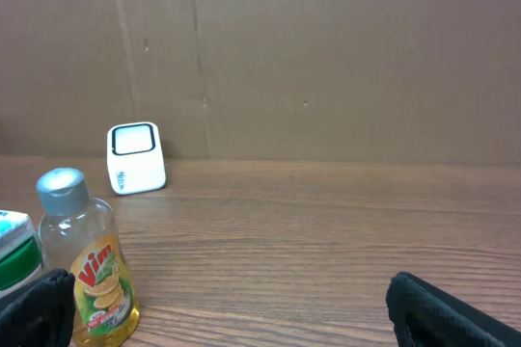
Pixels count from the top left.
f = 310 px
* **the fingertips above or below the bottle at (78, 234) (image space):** below
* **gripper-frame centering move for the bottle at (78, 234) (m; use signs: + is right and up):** [-0.120, -0.068]
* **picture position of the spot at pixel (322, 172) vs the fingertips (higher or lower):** higher
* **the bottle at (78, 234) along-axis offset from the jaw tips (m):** 0.119
